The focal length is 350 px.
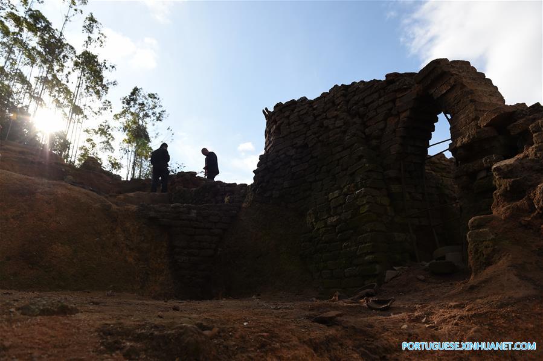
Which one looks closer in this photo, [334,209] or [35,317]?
[35,317]

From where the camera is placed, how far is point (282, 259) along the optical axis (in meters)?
8.04

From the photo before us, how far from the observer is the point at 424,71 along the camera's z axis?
6637 millimetres

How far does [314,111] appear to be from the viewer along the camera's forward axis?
891cm

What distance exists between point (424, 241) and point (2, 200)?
849 cm

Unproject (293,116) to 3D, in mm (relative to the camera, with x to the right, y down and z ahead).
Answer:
(603, -1719, 9461)

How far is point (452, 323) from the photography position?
3268 mm

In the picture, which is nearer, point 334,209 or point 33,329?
point 33,329

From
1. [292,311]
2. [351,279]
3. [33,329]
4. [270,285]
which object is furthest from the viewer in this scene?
[270,285]

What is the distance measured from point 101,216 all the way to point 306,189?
477cm

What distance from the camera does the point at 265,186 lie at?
9.55 m

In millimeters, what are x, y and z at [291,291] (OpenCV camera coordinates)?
(413, 2299, 7273)

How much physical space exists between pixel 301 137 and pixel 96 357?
7.43 meters

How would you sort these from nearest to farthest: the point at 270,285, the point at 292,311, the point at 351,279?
1. the point at 292,311
2. the point at 351,279
3. the point at 270,285

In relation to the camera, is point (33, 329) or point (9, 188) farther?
point (9, 188)

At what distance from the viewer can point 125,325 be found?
2.64m

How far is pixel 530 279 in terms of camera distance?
11.8 ft

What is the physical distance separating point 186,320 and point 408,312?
2.45 meters

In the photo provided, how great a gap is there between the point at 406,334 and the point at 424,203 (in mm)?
4259

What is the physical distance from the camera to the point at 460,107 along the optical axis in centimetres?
597

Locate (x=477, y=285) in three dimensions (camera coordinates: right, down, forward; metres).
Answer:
(2.30, 1.18, 3.92)

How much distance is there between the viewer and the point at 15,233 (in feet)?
21.4

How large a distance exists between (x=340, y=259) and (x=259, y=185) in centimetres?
360
